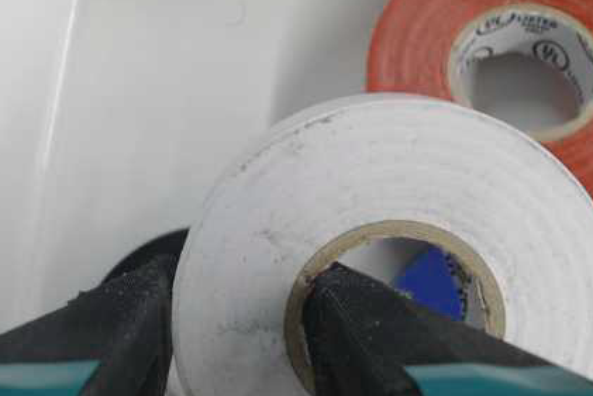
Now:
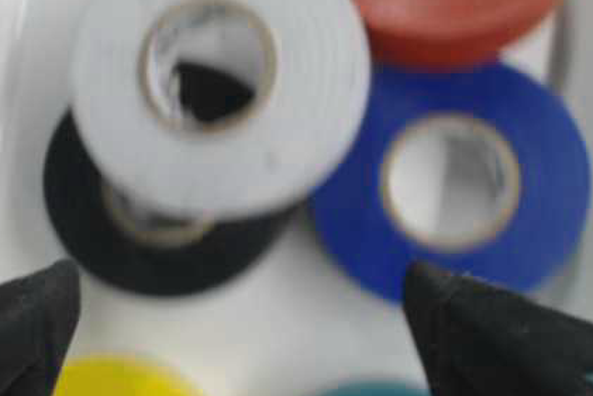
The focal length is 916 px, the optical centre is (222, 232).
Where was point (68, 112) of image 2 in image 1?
hidden
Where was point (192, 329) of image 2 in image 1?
out of view
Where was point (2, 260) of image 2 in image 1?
out of view
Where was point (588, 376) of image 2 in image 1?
on the gripper
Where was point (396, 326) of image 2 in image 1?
out of view
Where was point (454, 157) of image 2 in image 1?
hidden
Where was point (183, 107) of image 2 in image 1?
moved
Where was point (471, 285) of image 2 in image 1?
on the gripper
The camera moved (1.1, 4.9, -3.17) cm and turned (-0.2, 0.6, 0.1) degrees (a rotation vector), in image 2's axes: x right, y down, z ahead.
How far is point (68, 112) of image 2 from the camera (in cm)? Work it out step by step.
In image 1: hidden, so can't triangulate
Depth ≈ 25.8 cm
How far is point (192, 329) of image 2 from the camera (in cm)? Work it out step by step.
In image 1: out of view, so can't triangulate
Depth ≈ 27.1 cm
